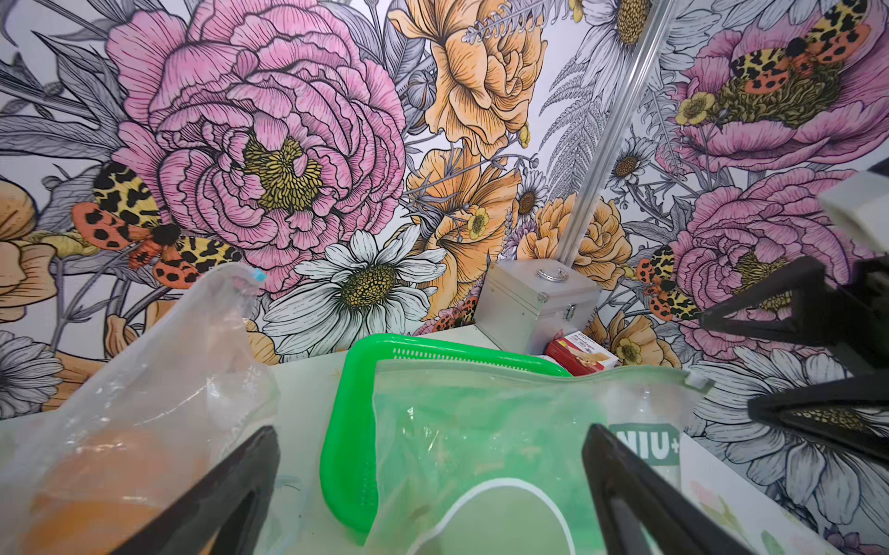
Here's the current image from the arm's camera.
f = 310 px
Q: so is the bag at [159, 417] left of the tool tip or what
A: yes
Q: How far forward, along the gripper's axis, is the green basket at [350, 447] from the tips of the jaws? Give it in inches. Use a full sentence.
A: In the pointing direction, the distance still to close between the jaws and the green basket at [350, 447] is 6 inches.
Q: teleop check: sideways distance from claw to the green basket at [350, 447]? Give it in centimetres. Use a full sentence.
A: The TCP must translate sideways to align with the green basket at [350, 447], by 9 centimetres left.
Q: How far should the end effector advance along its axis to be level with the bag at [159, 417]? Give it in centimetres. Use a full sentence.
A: The along-axis distance from the fingertips to the bag at [159, 417] works out to 6 centimetres.
